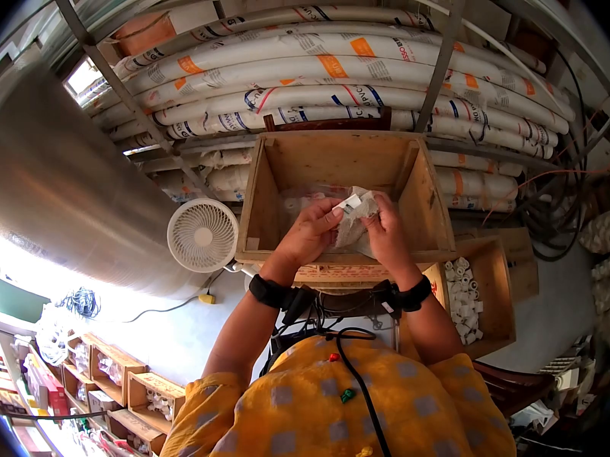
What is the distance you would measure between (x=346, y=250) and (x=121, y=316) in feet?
6.043

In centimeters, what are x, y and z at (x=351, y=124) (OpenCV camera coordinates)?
(14.6, -32.6, 67.6)

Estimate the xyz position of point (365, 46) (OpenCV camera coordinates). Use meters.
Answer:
(0.169, -0.506, 0.493)

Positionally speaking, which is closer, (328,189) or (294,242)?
(294,242)

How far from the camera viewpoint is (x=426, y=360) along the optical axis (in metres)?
0.306

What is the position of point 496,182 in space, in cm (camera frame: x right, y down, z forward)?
(117.9, -27.7, 106.5)

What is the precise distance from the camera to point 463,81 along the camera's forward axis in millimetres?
513

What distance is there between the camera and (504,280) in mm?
606

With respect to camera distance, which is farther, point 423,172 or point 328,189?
point 328,189

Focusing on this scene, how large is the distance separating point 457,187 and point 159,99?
4.912 feet

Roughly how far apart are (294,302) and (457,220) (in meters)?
1.482

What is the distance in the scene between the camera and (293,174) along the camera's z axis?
2.145 feet

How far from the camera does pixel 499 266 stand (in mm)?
648

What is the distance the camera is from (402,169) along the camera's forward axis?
57.4 centimetres

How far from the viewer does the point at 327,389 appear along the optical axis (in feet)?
0.744

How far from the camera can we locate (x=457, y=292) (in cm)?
77.3

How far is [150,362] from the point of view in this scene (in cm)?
112.7

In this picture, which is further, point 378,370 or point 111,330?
point 111,330

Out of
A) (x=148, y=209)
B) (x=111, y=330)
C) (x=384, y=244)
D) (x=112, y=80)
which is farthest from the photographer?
(x=111, y=330)

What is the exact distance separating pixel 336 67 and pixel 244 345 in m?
0.706

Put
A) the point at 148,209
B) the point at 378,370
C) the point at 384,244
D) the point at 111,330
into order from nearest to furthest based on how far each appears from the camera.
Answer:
the point at 378,370 < the point at 384,244 < the point at 148,209 < the point at 111,330

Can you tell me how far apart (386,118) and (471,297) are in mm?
766

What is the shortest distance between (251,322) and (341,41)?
0.707 metres
